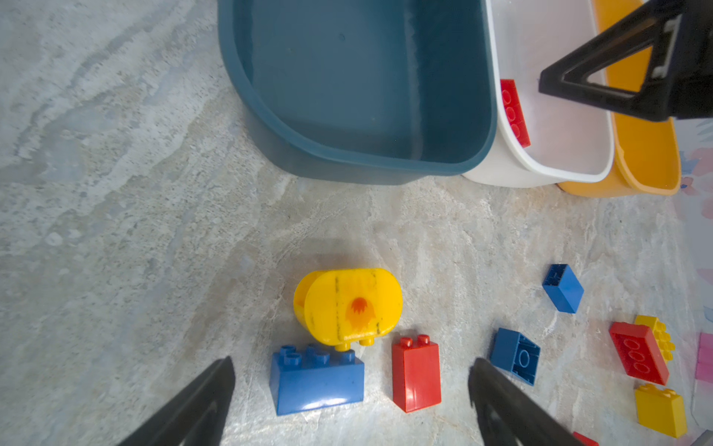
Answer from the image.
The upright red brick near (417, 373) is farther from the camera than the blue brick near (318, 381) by 4.4 cm.
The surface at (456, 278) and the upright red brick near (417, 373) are 8.5 cm apart.
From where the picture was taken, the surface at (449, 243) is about 22.3 cm away.
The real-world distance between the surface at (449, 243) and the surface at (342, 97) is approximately 14.6 cm.
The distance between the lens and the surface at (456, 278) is 22.2 cm.
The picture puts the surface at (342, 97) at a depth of 19.1 cm.
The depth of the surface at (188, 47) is 15.5 cm.
